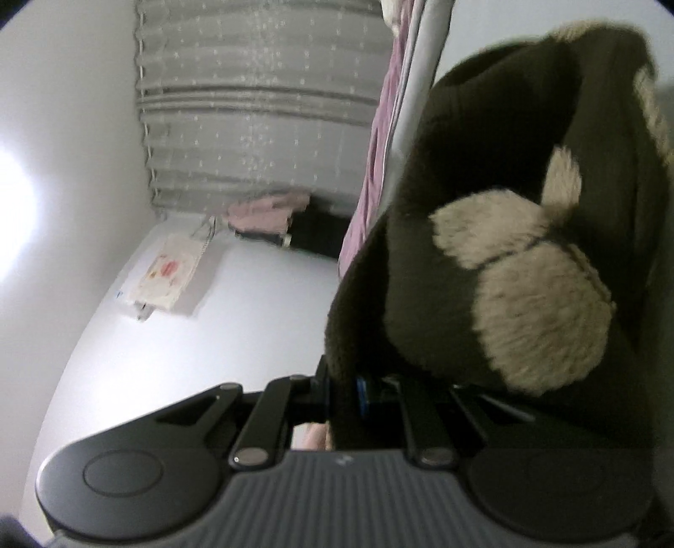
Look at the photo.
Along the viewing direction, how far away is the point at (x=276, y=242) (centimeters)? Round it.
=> 271
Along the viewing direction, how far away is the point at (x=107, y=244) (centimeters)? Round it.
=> 217
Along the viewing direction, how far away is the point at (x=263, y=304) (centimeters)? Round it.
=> 248
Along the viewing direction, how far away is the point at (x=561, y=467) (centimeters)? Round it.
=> 4
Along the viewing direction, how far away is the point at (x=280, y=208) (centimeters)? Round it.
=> 259
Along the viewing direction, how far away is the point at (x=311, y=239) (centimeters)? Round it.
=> 265
